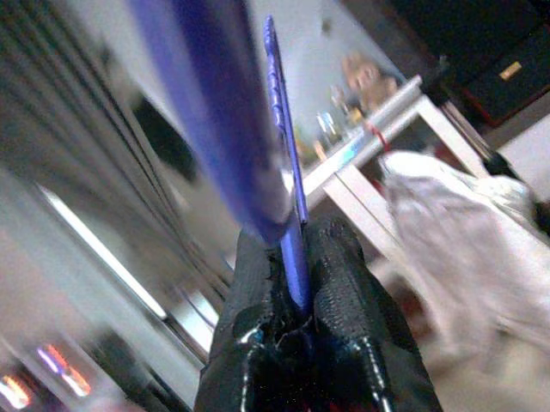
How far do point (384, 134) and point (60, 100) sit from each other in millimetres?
948

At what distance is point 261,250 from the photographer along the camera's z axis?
0.073 m

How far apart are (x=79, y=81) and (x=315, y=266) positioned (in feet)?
3.846

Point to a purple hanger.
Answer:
(288, 197)

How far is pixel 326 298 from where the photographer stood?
0.207ft

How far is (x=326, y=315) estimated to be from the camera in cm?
6.1

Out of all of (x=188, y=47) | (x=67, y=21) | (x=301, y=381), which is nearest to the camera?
(x=188, y=47)

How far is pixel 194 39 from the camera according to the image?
3.8cm

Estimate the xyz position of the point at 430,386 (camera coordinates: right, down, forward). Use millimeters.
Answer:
(25, 30, 57)

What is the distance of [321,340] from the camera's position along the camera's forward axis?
0.197 ft

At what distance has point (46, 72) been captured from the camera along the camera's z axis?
1038mm

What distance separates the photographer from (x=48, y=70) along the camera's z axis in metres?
1.035

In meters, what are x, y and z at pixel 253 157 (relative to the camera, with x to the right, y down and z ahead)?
(-0.004, -0.007, 0.060)

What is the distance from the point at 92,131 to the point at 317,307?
3.785 ft

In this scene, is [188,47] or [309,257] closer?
[188,47]

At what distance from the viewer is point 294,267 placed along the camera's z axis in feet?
0.219

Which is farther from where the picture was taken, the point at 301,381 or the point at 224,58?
the point at 301,381
